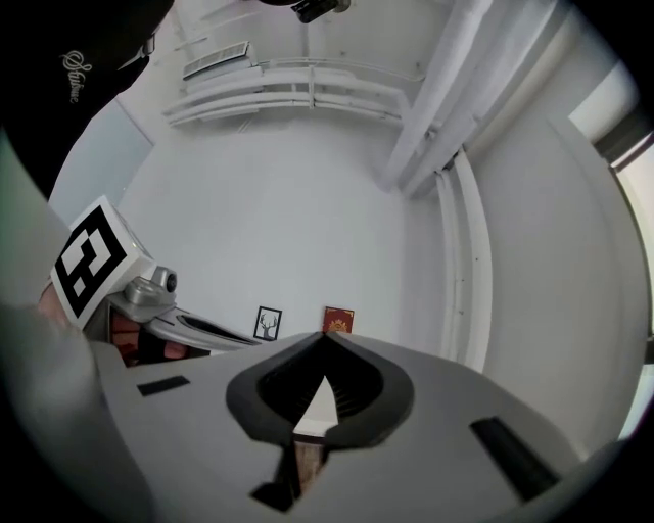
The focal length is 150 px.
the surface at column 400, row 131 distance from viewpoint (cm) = 141
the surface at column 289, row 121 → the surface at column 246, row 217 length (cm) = 127
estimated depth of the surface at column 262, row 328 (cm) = 86
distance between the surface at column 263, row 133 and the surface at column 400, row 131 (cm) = 154
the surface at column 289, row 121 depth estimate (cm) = 136
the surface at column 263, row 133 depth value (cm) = 129
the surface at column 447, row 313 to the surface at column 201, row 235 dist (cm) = 168
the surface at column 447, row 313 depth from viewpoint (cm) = 65
